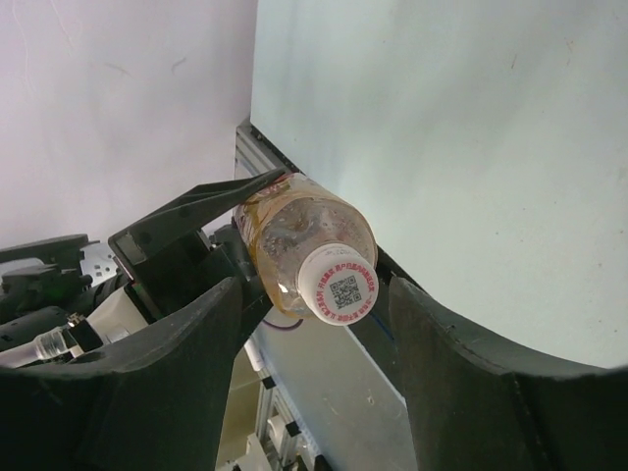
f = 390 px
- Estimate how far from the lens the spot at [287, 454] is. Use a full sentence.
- The spot at [287, 454] has a depth from the camera of 87.6 centimeters.
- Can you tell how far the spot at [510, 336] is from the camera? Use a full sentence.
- In camera coordinates, the spot at [510, 336] has a depth of 34.4 centimeters.
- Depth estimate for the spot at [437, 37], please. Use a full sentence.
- The camera sees the spot at [437, 37] at a depth of 34.4 centimeters.
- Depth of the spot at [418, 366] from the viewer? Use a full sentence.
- The depth of the spot at [418, 366] is 9.9 centimeters.
